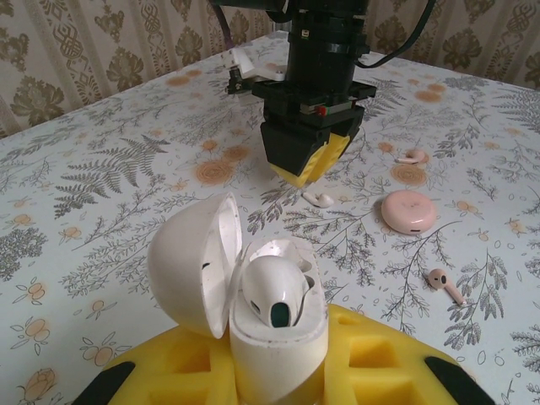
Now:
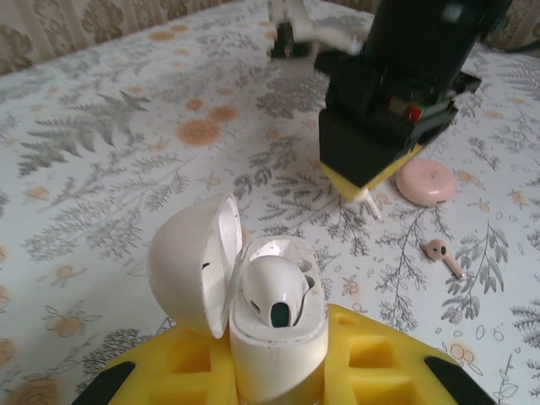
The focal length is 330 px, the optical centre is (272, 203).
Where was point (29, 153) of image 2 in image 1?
[63, 195]
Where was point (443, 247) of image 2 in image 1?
[443, 276]
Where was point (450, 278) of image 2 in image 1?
[451, 305]
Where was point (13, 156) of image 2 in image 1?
[49, 199]
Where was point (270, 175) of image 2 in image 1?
[281, 211]
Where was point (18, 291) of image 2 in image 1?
[57, 324]
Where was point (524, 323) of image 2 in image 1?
[524, 348]
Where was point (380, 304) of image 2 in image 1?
hidden
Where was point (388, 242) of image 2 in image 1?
[392, 272]
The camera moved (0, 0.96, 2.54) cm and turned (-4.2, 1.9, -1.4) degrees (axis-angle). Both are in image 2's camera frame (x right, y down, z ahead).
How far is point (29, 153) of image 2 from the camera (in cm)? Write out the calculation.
Match in image 1: (63, 195)
Lens distortion: small
Without the rotation = (63, 195) rotated by (4.2, -1.9, 1.4) degrees = (47, 165)
Parallax in x = 47 - 29 = 18 px
Pixels from centre = 47 - 272 = -225 px
Depth = (focal length · move right - pixels from centre · move ahead) / parallax = (330 · 0 - (-225) · 2.54) / 18 = (0 - (-571.5)) / 18 = 571.5 / 18 = 31.8 cm
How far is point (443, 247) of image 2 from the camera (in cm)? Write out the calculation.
Match in image 1: (443, 276)
Lens distortion: small
Without the rotation = (443, 276) rotated by (4.2, -1.9, 1.4) degrees = (426, 254)
Parallax in x = 426 - 443 = -17 px
Pixels from centre = 426 - 272 = 154 px
Depth = (focal length · move right - pixels from centre · move ahead) / parallax = (330 · 0 - 154 · 2.54) / (-17) = (0 - 391.16) / (-17) = -391.16 / (-17) = 23.0 cm
